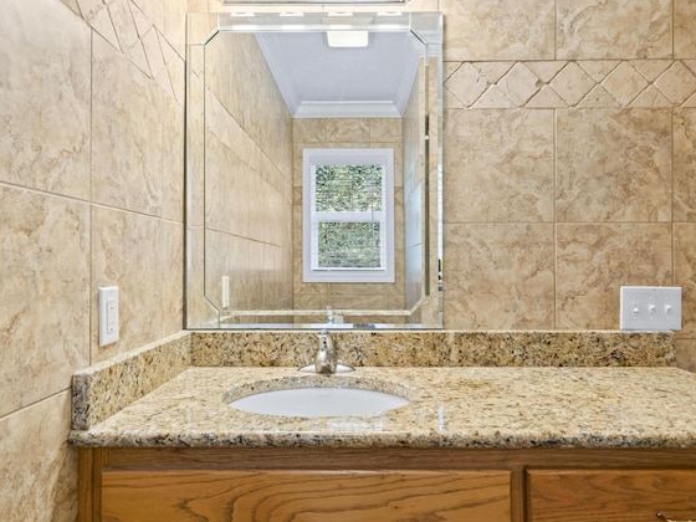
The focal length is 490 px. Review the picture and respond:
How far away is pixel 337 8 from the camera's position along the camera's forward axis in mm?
1450

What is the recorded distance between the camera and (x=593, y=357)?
4.48 feet

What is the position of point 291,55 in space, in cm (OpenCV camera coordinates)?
(-17, -61, 146)

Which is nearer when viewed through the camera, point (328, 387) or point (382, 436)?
point (382, 436)

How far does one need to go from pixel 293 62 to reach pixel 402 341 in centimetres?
88

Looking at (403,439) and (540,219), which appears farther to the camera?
(540,219)

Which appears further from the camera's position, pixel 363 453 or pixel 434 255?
pixel 434 255

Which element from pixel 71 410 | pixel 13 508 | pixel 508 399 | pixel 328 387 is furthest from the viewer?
pixel 328 387

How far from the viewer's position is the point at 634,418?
91 cm

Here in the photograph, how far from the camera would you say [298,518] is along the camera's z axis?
84cm

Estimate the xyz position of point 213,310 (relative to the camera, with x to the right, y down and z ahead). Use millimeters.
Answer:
(-401, 147, 1451)

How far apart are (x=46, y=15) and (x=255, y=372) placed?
2.97ft

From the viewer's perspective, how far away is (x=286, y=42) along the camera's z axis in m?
1.46

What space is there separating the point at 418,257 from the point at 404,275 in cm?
7

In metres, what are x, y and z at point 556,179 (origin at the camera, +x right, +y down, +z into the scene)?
(0.60, -0.23, 1.41)

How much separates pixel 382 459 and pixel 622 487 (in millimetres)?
423

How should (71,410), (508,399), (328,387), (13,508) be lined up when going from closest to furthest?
(13,508)
(71,410)
(508,399)
(328,387)

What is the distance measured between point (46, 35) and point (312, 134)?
0.78 m

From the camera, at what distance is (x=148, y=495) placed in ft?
2.79

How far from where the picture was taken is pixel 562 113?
1.41m

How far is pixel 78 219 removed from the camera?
0.89 m

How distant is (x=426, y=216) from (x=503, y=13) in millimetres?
628

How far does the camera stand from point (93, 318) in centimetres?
93
